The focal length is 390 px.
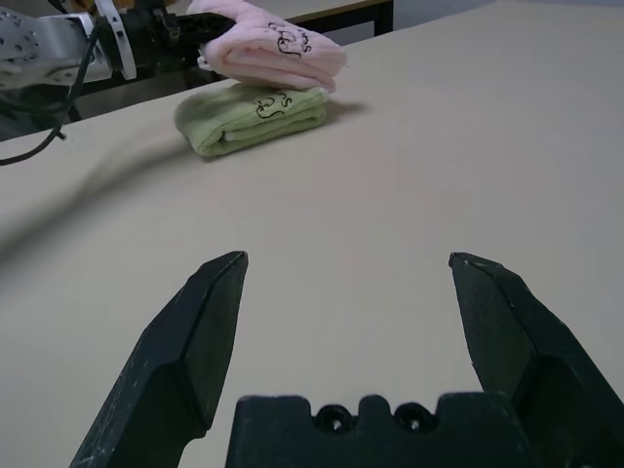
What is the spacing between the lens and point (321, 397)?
197mm

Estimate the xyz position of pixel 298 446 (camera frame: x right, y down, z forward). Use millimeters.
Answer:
(-1, 32, 58)

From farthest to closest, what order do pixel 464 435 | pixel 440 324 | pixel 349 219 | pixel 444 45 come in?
pixel 444 45 > pixel 349 219 > pixel 440 324 > pixel 464 435

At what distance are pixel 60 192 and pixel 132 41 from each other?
173 mm

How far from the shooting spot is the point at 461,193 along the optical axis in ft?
1.119

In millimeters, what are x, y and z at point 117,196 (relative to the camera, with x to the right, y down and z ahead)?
(-191, -39, 383)

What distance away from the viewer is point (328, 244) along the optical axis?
0.294 metres

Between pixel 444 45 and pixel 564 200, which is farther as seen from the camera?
pixel 444 45

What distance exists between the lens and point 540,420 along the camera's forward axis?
79mm

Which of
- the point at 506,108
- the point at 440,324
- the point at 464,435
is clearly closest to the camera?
the point at 464,435

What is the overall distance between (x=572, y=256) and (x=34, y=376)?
36.2 cm

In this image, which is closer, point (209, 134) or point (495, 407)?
point (495, 407)

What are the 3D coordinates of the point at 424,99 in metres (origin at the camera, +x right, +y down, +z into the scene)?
(0.165, -0.188, 0.527)

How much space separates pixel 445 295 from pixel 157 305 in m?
0.194

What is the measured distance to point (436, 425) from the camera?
0.061 meters

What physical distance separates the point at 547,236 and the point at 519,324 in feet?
0.811

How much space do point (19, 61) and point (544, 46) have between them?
0.804 m

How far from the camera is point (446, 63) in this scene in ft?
2.138

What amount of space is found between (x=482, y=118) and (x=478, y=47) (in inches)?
14.13

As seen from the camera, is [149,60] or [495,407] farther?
[149,60]

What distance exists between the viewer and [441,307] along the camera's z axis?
0.239 meters

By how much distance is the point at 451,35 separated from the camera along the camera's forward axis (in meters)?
0.816

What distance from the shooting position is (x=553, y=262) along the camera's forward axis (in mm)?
266
